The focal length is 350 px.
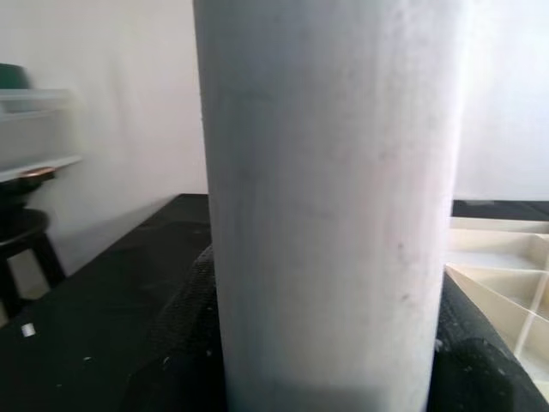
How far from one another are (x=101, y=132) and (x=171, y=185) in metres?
0.204

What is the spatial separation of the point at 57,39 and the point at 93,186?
34.5 centimetres

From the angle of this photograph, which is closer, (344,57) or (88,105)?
(344,57)

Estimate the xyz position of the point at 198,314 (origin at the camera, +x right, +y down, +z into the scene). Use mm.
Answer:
(-14, 21, 65)

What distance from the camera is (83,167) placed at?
85.4cm

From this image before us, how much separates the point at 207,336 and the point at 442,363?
4.2cm

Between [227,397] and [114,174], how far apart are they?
0.888 meters

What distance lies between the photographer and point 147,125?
2.684 ft

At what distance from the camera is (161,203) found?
2.860 ft

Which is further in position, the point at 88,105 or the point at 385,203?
the point at 88,105

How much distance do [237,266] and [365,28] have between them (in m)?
0.042

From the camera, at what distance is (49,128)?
0.830m

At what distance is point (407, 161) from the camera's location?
5.5cm

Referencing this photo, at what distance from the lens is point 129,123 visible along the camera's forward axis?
2.687ft

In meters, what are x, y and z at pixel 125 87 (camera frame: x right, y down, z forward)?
(-0.344, -0.263, 0.802)

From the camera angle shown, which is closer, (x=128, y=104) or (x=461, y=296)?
(x=461, y=296)

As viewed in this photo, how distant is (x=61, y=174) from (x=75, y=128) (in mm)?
125

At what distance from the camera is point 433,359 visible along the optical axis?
0.062 meters

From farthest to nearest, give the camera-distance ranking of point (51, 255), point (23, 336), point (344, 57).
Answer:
point (51, 255), point (23, 336), point (344, 57)

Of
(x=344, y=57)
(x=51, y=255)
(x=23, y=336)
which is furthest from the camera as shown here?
(x=51, y=255)

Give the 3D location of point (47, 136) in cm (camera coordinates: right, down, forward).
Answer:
(-54.6, -15.6, 83.4)

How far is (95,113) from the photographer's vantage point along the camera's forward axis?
0.819m

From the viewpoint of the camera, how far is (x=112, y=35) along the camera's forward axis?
78.2 centimetres
